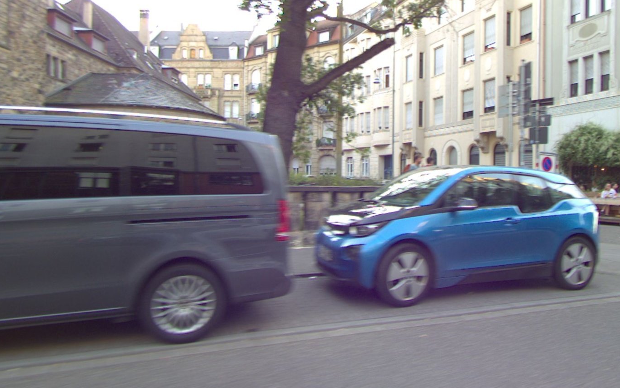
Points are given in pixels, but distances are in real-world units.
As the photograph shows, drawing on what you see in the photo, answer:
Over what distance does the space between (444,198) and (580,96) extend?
20.0m

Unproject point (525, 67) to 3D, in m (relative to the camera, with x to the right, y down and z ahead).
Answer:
(3.89, -2.19, 7.75)

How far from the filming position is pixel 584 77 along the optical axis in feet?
70.1

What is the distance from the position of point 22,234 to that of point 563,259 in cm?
588

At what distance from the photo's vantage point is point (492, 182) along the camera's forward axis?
5.95 metres

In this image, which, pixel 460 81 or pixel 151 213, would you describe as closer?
pixel 151 213

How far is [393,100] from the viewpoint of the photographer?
126 feet

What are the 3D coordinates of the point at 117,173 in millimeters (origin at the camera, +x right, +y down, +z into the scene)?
(-1528, -157, 3663)

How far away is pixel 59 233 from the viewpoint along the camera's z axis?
3564 millimetres

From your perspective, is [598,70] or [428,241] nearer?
[428,241]

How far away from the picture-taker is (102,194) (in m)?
3.68

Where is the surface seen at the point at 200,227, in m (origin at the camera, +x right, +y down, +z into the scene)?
(-0.94, 0.27, 3.94)

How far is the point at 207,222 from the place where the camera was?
3.95m

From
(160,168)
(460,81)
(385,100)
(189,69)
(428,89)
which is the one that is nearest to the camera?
(160,168)

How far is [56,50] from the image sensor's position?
27616 mm

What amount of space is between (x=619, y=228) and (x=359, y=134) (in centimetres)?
3230

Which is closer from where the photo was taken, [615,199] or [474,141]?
[615,199]

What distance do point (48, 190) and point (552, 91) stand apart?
24597 mm

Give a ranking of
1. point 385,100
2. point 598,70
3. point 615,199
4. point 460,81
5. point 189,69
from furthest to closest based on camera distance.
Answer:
point 189,69, point 385,100, point 460,81, point 598,70, point 615,199

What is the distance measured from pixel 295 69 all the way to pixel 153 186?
9868mm

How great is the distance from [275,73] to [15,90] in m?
15.4

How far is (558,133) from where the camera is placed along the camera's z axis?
21180mm

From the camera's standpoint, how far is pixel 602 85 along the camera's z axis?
20193 mm
